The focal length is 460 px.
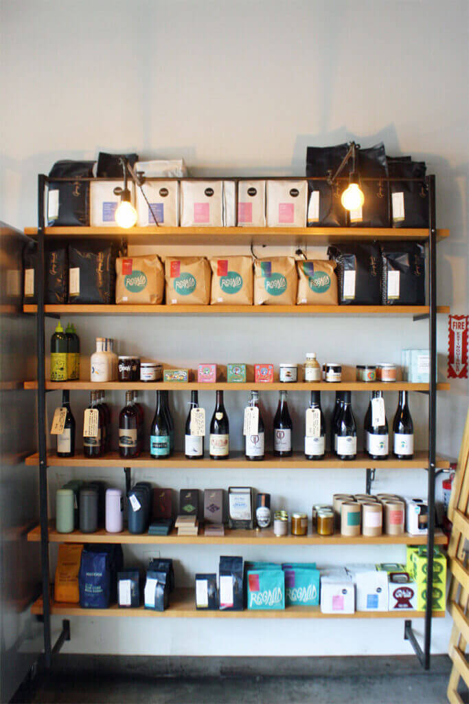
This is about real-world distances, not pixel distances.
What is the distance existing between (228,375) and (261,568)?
92 cm

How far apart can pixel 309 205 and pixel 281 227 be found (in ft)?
0.53

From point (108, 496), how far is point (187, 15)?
241 cm

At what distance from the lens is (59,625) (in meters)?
2.29

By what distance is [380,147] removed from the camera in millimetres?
2039

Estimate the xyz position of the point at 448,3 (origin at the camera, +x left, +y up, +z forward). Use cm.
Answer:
(-108, 176, 230)

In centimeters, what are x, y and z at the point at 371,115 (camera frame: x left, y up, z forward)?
(-69, 119, 230)

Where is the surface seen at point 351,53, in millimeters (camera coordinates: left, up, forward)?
(-589, 1506, 2297)

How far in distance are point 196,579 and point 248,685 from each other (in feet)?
2.08

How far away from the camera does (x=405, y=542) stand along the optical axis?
205 cm

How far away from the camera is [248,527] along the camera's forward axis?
215 centimetres

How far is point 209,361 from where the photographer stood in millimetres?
2289

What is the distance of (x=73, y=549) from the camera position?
220 cm

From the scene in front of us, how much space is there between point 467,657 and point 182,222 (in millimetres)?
2465

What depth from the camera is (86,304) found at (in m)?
2.05

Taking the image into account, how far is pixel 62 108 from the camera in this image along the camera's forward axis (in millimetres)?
2322

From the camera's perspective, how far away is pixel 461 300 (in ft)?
7.50

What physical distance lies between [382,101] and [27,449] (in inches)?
97.5
